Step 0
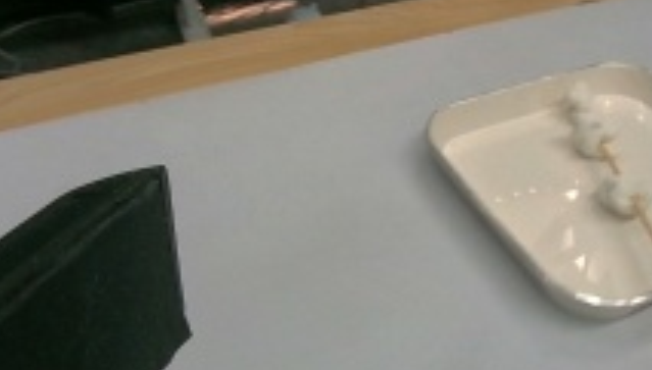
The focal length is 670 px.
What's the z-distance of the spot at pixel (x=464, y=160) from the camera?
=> 33.6 cm
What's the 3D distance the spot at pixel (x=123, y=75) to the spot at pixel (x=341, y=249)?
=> 24.3 cm
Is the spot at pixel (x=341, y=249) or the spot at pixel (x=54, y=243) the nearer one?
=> The spot at pixel (x=54, y=243)
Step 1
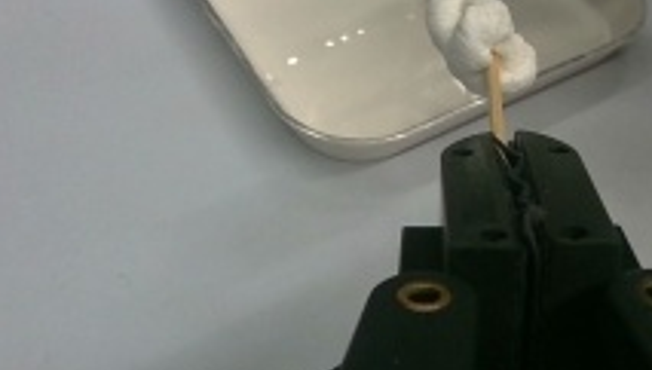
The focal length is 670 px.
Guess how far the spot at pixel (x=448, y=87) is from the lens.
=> 23.4 cm
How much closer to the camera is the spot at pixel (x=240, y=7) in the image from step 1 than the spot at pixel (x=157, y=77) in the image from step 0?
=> 20.5 cm
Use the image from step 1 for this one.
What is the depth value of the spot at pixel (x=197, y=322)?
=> 18.9 cm
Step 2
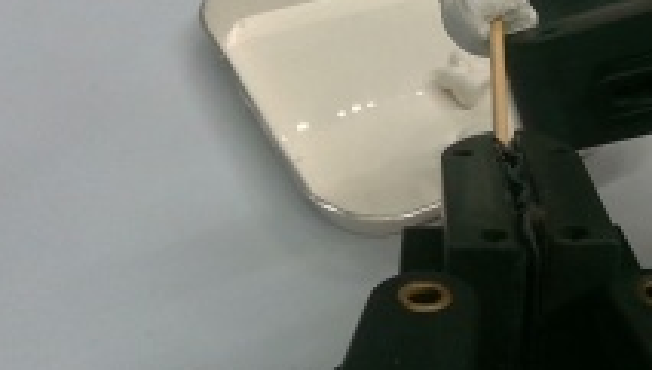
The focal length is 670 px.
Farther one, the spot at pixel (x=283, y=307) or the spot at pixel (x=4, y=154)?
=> The spot at pixel (x=4, y=154)
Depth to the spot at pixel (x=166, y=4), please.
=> 32.1 cm
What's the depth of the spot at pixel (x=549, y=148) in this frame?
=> 10.0 cm
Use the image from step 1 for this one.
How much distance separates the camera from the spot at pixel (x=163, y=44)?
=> 25.1 cm
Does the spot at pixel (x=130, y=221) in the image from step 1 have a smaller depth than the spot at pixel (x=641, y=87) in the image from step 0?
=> Yes
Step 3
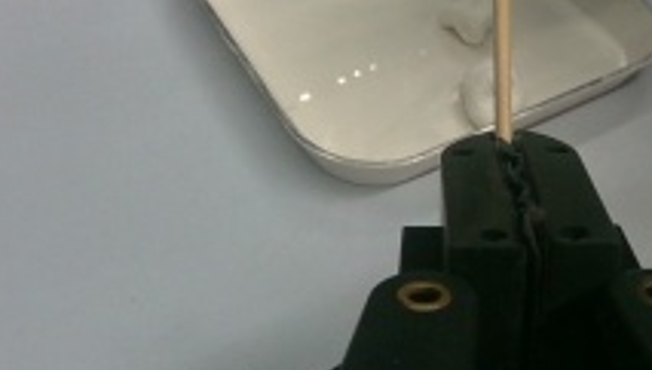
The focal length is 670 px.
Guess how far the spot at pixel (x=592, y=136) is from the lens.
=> 22.5 cm
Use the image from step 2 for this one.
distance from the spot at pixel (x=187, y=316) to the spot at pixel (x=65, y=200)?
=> 6.6 cm
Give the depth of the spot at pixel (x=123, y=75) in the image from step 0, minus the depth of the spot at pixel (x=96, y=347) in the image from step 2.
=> 26.0 cm
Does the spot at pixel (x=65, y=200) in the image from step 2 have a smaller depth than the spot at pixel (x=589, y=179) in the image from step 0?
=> Yes
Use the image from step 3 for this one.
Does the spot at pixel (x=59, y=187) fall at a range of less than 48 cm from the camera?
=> Yes
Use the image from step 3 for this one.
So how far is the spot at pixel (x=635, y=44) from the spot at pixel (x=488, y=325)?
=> 20.7 cm
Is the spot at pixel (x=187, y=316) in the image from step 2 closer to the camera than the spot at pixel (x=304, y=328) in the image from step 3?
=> No
